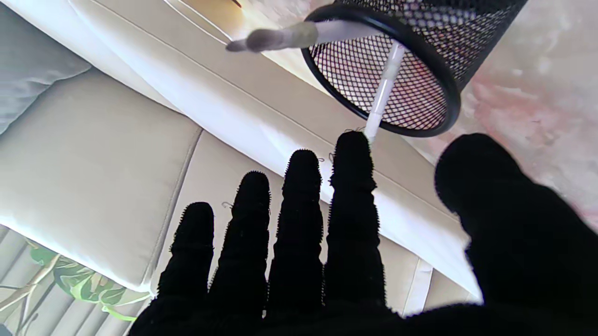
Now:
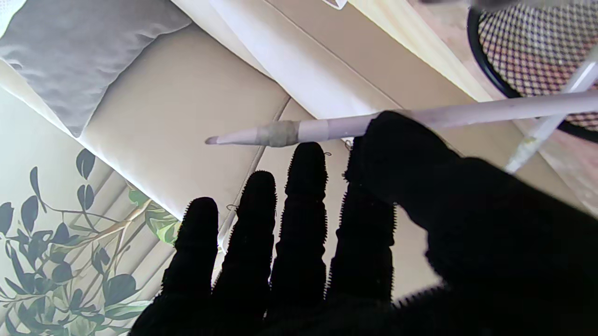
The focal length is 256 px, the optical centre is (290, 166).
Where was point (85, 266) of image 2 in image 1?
out of view
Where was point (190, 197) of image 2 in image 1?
[107, 243]
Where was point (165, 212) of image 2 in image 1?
[78, 266]
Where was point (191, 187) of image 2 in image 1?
[107, 232]
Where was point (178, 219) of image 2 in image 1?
[95, 270]
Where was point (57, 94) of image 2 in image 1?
out of view
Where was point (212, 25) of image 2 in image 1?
[114, 68]
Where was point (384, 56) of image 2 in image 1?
[282, 86]
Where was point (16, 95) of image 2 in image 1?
out of view
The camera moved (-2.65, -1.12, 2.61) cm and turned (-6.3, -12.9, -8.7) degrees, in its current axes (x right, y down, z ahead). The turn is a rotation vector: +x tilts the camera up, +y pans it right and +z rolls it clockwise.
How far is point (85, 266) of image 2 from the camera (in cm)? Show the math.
Match in image 1: out of view, so can't triangulate
Depth: about 34.2 cm
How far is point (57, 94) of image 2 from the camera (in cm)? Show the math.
Match in image 1: out of view, so can't triangulate
Depth: about 30.0 cm
